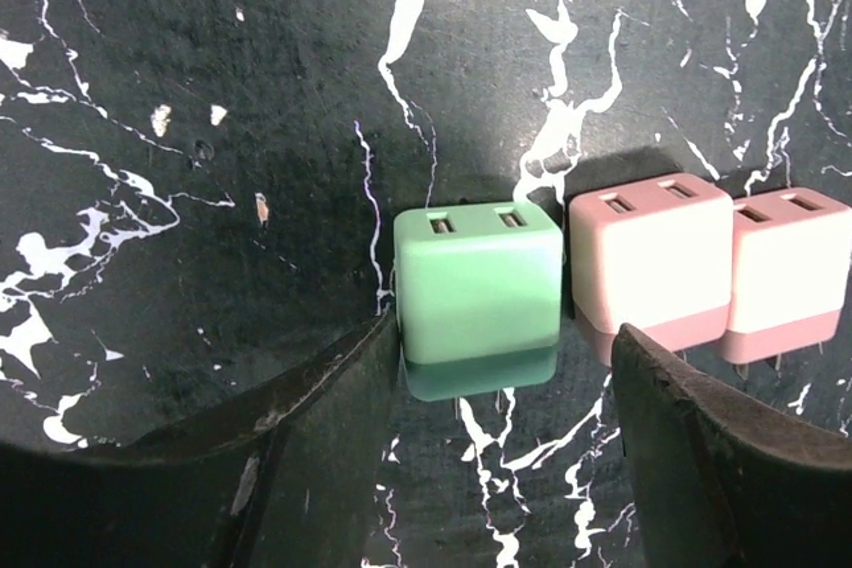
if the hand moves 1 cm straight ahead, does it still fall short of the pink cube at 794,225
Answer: Yes
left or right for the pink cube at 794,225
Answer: The pink cube at 794,225? right.
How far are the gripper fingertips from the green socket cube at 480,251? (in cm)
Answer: 2.4 cm, roughly.
